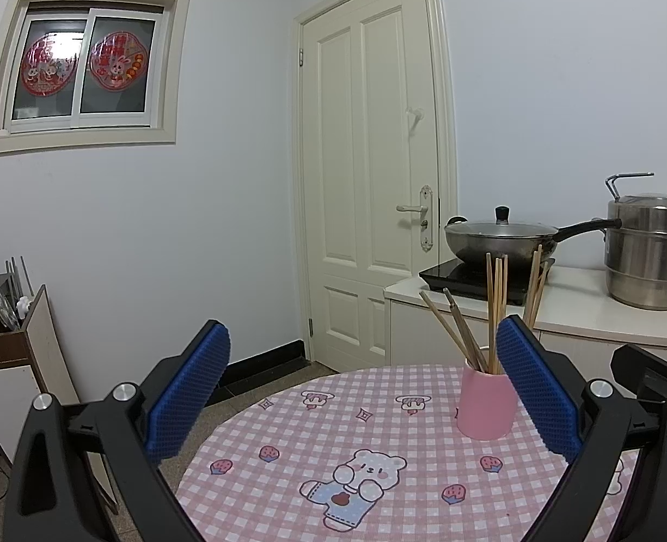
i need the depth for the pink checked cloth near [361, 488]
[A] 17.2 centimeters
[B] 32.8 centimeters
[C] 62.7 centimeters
[B]
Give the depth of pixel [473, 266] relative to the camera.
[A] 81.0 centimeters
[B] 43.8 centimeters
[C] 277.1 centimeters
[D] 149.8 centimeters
[A]
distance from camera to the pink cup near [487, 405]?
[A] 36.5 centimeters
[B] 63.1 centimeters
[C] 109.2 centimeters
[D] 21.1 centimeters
[A]
